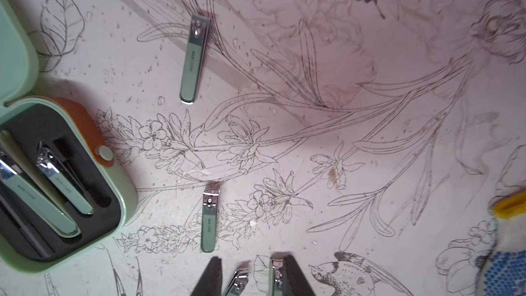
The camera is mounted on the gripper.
sideways move needed to align with the case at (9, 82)? -> Left 17.2 cm
fingertips to the case, forward component along the gripper's axis only? -> 8.6 cm
